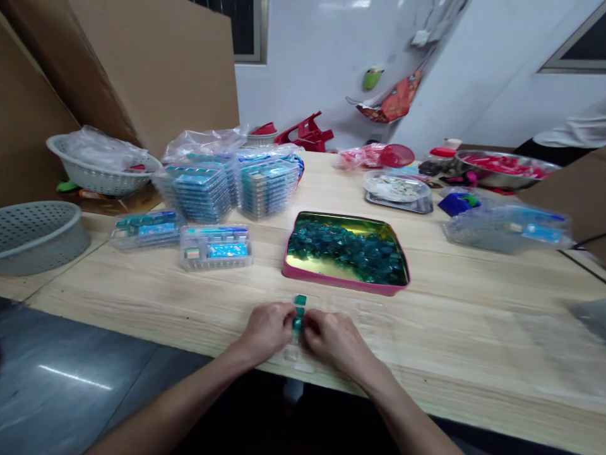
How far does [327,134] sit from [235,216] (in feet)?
5.751

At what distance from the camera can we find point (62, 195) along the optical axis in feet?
1.431

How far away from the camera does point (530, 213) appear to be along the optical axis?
0.555 meters

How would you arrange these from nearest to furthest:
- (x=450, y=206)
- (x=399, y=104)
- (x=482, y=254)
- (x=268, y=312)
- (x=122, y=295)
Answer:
(x=268, y=312)
(x=122, y=295)
(x=482, y=254)
(x=450, y=206)
(x=399, y=104)

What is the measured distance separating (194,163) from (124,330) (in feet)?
1.652

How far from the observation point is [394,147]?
1002 mm

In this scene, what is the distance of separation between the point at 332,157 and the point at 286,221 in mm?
622

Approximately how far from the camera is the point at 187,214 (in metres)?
0.486

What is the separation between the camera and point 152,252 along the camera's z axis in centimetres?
41.3

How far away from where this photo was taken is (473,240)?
1.987ft

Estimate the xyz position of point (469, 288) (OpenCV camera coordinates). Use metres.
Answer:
(0.353, 0.177, 0.511)

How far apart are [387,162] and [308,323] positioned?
3.003ft

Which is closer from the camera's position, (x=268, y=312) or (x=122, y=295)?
(x=268, y=312)

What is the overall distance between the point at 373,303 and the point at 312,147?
64.26 inches

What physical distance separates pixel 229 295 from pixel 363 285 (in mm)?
263

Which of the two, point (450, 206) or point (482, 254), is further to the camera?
point (450, 206)

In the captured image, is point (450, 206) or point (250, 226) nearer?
point (250, 226)

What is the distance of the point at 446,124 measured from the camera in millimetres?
1525

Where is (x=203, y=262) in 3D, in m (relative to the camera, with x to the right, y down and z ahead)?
(-0.205, 0.097, 0.376)

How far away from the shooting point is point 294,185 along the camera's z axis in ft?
1.863

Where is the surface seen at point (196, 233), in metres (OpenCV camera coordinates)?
(-0.226, 0.016, 0.385)

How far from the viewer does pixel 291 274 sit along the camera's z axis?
16.56 inches

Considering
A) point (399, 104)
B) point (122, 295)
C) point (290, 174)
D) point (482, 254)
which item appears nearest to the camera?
point (122, 295)
